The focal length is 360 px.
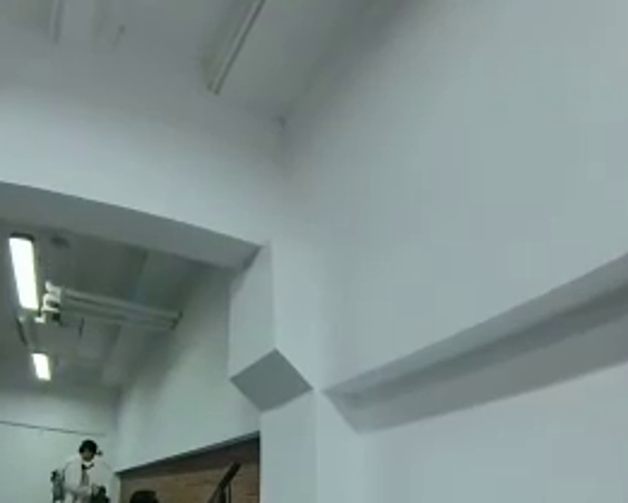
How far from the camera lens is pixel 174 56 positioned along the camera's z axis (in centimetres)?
219.0

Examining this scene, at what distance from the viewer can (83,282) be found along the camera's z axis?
346.7 centimetres

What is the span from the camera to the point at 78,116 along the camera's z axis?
150.4 centimetres

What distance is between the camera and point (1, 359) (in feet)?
13.80

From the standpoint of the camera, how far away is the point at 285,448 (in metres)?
1.29

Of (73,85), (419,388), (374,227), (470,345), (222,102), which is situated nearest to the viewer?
(470,345)

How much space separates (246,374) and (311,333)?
32.9cm

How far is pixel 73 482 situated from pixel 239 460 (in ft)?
9.49

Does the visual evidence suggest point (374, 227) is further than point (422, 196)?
Yes

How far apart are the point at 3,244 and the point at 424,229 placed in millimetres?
3858

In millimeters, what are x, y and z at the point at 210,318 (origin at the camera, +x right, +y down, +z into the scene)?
(-790, 498, 2741)

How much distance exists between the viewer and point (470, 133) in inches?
44.42

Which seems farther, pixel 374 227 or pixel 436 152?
pixel 374 227

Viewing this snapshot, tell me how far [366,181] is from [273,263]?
483mm

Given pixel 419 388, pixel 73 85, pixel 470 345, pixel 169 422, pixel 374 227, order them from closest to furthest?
pixel 470 345, pixel 419 388, pixel 374 227, pixel 73 85, pixel 169 422

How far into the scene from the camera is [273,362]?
133.5 centimetres

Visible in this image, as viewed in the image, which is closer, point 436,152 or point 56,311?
point 436,152

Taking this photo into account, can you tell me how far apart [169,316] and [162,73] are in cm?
228.7

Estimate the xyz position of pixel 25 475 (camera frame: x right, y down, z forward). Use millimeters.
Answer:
(-4199, 3069, 3504)

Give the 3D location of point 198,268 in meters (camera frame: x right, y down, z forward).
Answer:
(-1.082, 0.125, 3.424)

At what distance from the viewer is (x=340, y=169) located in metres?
1.68

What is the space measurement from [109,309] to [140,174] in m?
2.29

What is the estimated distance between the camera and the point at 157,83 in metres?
1.96
